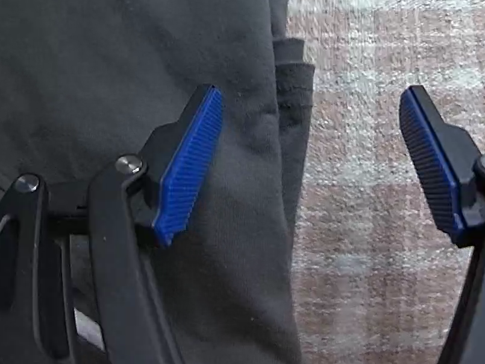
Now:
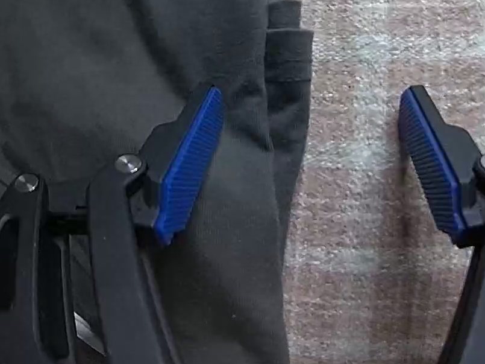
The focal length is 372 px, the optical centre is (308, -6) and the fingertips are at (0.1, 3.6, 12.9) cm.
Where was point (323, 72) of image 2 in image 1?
[318, 102]
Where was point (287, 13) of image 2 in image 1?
[291, 49]
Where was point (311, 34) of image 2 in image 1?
[313, 66]
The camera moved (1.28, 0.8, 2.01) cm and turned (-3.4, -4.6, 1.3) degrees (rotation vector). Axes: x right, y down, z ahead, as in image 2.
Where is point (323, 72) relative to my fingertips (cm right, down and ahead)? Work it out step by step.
Same point in image 1: (318, 102)
Lens distortion: small
Without the rotation = (318, 102) rotated by (3.4, 4.6, -1.3) degrees = (350, 78)
Parallax in x = 350 - 323 = 27 px
Pixels from centre = 350 - 308 = 42 px
Depth = (focal length * move right - pixels from centre * move ahead) / parallax = (372 * 1.28 - 42 * 2.01) / 27 = (476.16 - 84.42) / 27 = 391.74 / 27 = 14.5 cm
Right of the camera = (x - centre x) * depth / focal length = (323 - 308) * 14.5 / 372 = 0.6 cm
Down from the camera = (y - centre y) * depth / focal length = (72 - (-6)) * 14.5 / 372 = 3.0 cm
Offset = (right, down, depth) - fingertips = (0.6, 3.0, 14.5) - (0.1, 3.6, 12.9) = (0.5, -0.6, 1.6) cm
Between the fingers? no
